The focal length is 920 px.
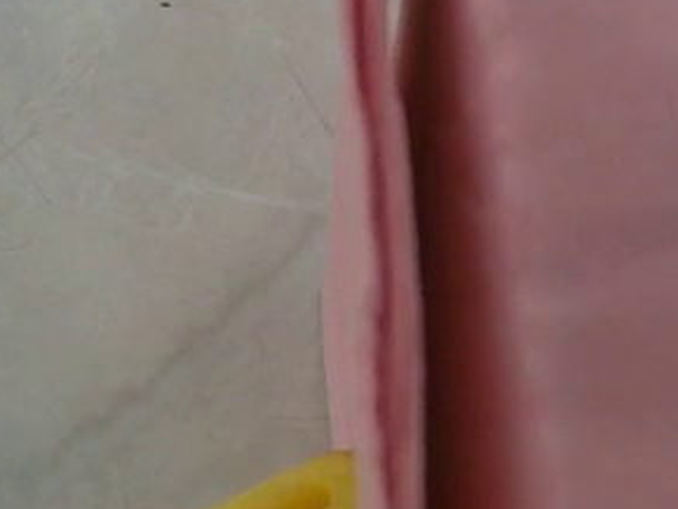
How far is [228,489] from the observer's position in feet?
0.423

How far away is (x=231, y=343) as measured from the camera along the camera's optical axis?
131 mm

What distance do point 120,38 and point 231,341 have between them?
0.048 metres

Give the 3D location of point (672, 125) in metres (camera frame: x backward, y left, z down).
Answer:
(-0.124, -0.046, -0.018)

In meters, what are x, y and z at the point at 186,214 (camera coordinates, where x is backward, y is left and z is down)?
(-0.133, 0.022, -0.006)

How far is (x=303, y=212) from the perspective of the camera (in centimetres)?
13.4

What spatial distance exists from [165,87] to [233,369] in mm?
42

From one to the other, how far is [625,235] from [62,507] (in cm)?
8.2

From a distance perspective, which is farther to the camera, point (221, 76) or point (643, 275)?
point (221, 76)

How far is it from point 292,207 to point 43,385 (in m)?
0.042

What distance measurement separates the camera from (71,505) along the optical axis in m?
0.128

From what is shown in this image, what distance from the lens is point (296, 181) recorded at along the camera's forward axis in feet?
0.442

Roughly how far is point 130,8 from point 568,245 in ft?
0.240

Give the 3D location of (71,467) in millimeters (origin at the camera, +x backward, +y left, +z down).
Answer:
(-128, 36, 28)

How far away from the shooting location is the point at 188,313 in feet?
0.432

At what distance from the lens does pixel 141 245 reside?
0.132 metres

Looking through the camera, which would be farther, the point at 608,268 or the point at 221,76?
the point at 221,76

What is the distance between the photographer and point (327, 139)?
13.5cm

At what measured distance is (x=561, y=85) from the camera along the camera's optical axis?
127 mm
